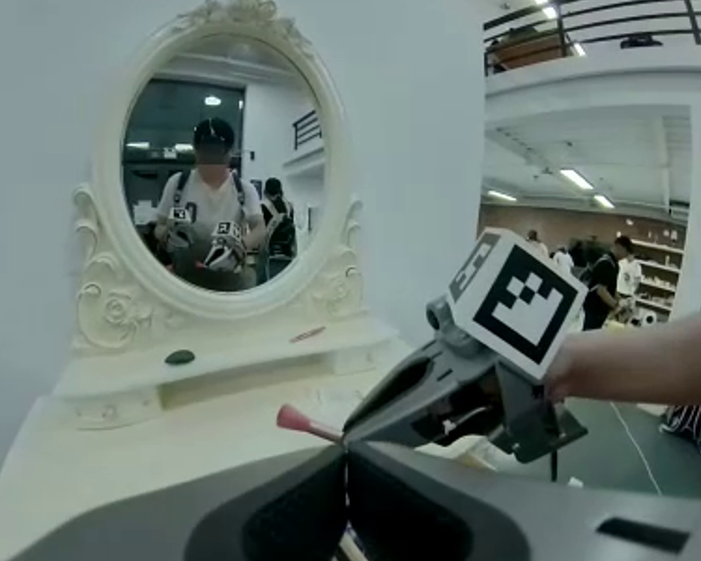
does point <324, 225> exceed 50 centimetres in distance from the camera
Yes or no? Yes.
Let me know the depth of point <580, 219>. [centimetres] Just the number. 418.1
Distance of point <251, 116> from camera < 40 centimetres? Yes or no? No.
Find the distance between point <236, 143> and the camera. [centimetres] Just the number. 55.3
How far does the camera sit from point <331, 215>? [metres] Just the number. 0.688
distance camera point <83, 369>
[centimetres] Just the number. 38.9
